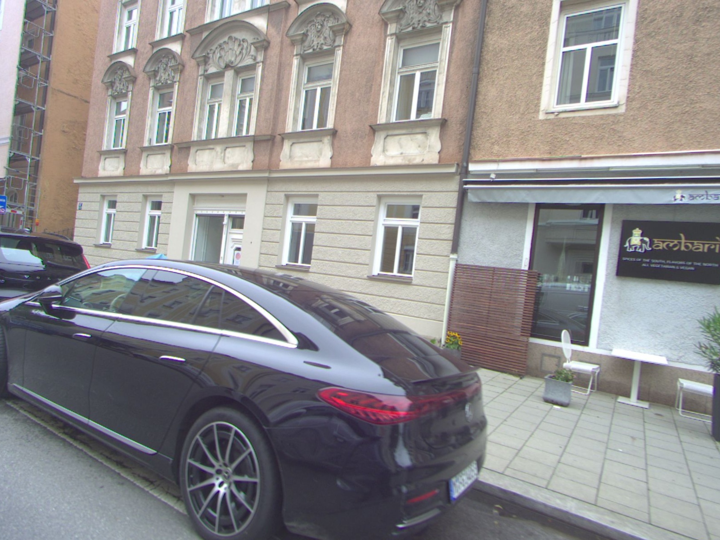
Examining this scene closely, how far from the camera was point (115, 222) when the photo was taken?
15.5 metres

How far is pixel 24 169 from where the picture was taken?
63.1 feet

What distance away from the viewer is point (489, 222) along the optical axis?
880cm

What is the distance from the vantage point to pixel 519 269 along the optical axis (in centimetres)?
817

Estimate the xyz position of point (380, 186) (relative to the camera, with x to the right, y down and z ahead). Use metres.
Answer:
(0.43, -1.80, 10.07)

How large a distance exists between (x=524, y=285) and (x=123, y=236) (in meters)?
13.2

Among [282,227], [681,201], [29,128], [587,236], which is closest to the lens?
[681,201]

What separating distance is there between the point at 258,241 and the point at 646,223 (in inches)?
337

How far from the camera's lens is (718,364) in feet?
18.6

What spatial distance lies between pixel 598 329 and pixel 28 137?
2332cm

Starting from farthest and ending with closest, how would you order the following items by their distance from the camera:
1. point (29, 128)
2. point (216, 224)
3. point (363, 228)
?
1. point (29, 128)
2. point (216, 224)
3. point (363, 228)

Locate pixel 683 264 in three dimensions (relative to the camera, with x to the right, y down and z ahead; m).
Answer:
(5.08, -0.08, 7.20)

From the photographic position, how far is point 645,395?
7312 millimetres

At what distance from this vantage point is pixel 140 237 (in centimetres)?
1474

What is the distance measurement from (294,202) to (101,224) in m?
9.09

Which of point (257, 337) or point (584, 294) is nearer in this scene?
point (257, 337)

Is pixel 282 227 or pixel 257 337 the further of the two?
pixel 282 227

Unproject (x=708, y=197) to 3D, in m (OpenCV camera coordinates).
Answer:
(5.18, -1.03, 6.85)

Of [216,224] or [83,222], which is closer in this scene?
[216,224]

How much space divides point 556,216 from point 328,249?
547 cm

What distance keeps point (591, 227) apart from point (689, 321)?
500 cm

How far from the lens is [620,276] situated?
300 inches

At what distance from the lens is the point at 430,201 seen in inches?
371
